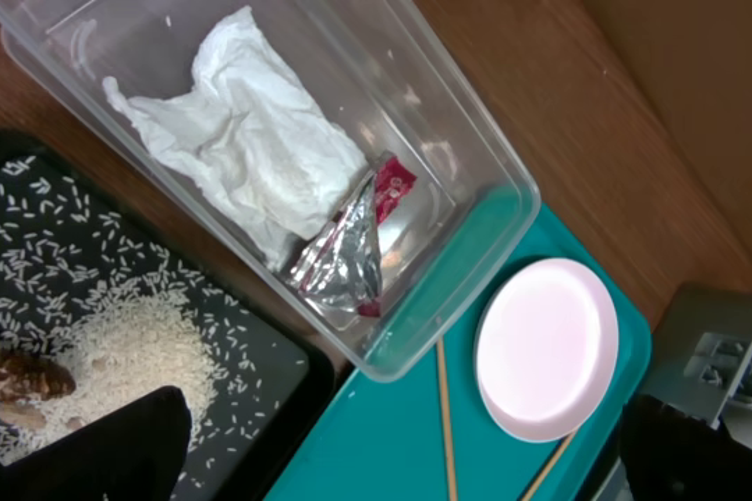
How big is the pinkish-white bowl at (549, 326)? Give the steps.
Actual size ≈ 18.9 cm
Edges: (546, 259), (546, 440)
Apparent size = 440 - 259 = 181 px
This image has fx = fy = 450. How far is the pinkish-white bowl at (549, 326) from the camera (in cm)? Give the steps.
Depth = focal length × actual size / apparent size = 450 × 18.9 / 181 = 47.0 cm
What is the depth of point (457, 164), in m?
0.415
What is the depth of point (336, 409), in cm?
37.7
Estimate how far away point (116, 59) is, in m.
0.304
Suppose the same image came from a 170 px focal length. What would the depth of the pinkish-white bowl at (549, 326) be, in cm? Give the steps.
Depth = focal length × actual size / apparent size = 170 × 18.9 / 181 = 17.8 cm
